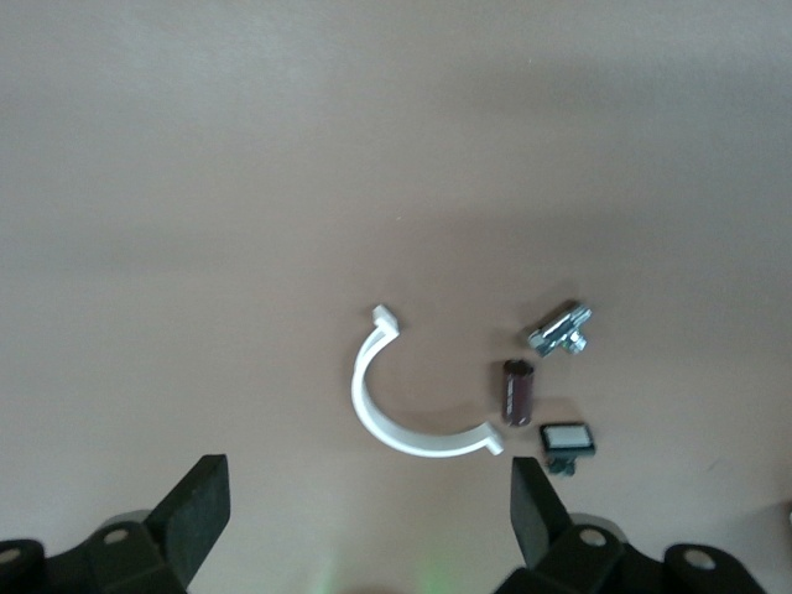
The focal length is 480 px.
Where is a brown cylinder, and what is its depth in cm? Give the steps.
Location: (519, 391)
Opposite edges: (515, 426), (519, 359)
Span in pixels = sqrt((519 - 515)**2 + (426 - 359)**2) = 67 px
True span ~ 6.6 cm
Depth = focal length * true span / span in pixels = 480 * 6.6 / 67 = 47.3 cm
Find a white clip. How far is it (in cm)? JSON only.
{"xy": [381, 425], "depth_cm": 48.8}
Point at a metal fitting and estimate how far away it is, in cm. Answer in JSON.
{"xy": [559, 328], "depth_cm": 43.2}
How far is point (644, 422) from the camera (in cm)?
49.6
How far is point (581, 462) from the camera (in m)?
0.521
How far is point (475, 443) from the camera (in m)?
0.484
